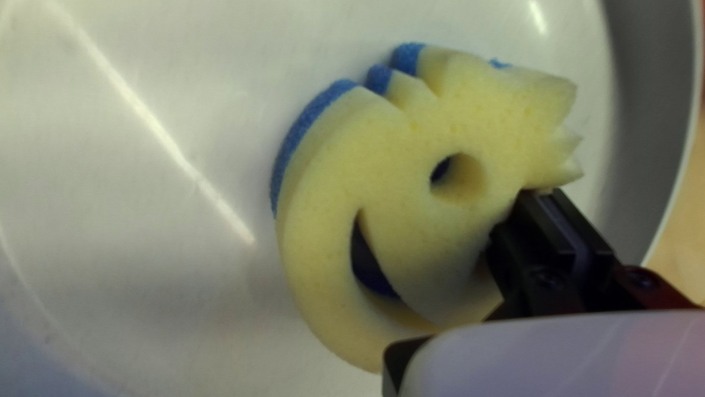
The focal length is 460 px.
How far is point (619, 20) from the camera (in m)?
0.16
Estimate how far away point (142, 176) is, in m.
0.15
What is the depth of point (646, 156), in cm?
17.6
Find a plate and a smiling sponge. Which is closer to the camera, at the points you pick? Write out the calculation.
Plate: at (125, 267), depth ≈ 16.0 cm
Smiling sponge: at (323, 232), depth ≈ 13.5 cm
Depths: 13.5 < 16.0
Closer to the camera: smiling sponge
